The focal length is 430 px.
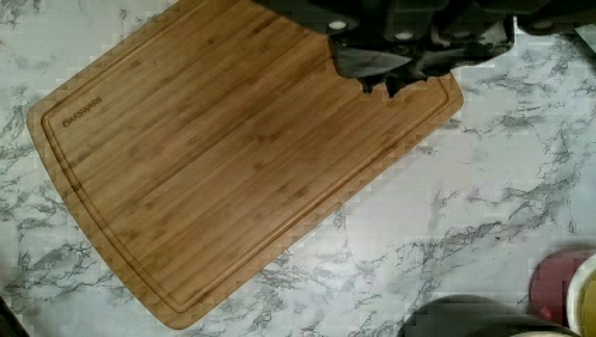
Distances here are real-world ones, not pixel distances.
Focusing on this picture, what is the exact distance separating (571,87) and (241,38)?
38.0 centimetres

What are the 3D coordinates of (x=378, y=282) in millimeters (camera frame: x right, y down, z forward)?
(78, 126, 459)

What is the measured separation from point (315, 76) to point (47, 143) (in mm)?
299

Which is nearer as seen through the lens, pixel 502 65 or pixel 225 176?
pixel 225 176

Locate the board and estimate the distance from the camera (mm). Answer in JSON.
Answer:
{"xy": [232, 153], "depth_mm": 465}

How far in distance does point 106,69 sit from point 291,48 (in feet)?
0.680

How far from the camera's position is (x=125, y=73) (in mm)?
481

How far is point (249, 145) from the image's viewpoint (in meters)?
0.466

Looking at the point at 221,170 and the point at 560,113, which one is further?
the point at 560,113

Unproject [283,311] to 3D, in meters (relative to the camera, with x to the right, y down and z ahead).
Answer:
(-0.022, 0.154, 0.453)

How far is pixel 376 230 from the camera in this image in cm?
46.7

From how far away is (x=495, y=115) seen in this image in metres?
0.490

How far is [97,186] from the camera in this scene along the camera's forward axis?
1.509 ft

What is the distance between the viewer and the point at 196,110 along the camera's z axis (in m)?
0.473

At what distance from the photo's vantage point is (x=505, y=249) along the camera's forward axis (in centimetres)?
46.6

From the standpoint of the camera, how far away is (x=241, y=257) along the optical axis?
0.450 m

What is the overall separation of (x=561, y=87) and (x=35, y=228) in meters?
0.599
